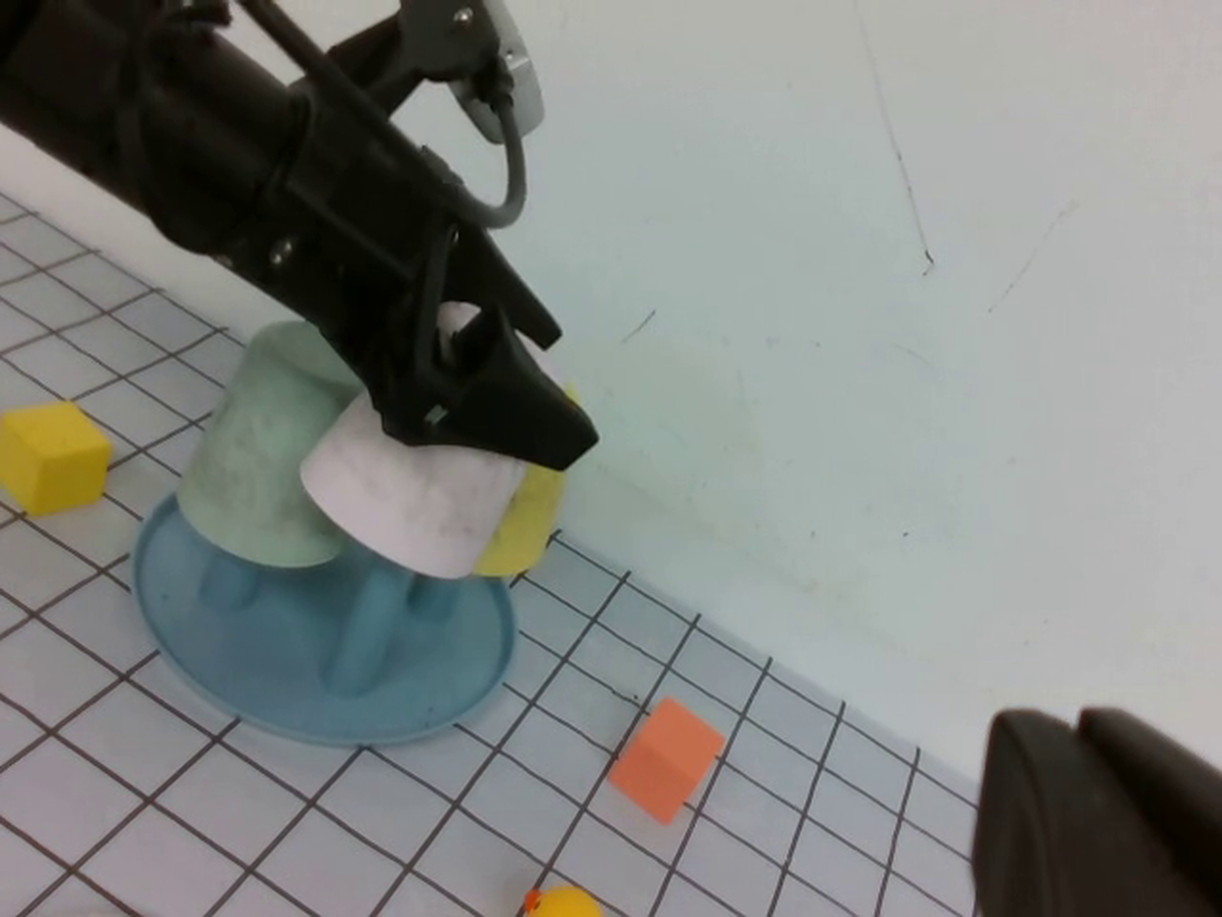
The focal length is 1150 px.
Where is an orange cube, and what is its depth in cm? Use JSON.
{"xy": [676, 746], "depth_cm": 46.8}
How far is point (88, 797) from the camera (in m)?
0.387
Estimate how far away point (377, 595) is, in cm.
43.4
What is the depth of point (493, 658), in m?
0.502
